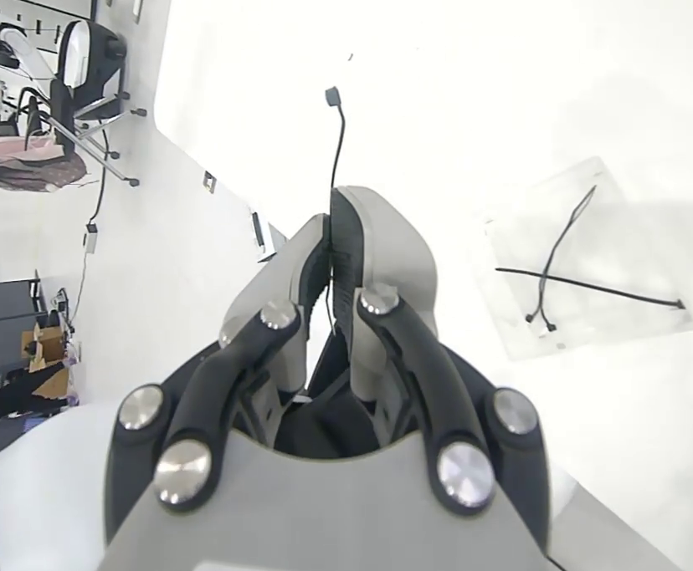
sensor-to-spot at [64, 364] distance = 3.84 m
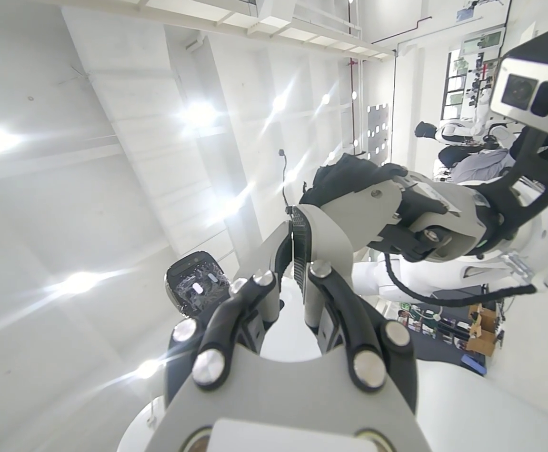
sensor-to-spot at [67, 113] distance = 3.62 m
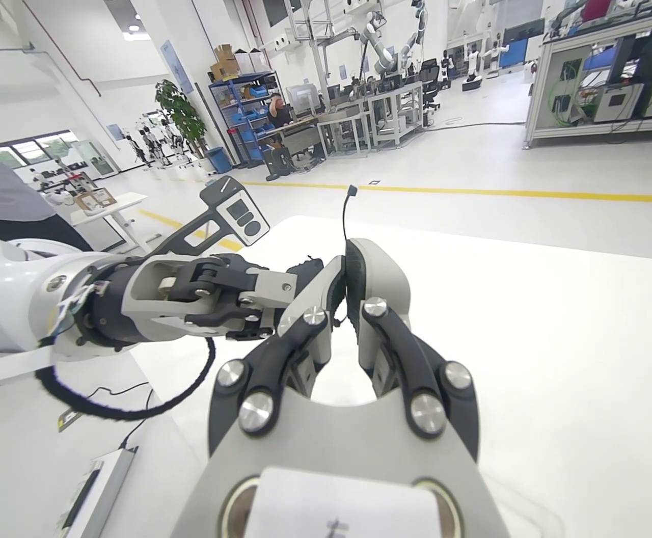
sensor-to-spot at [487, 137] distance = 3.11 m
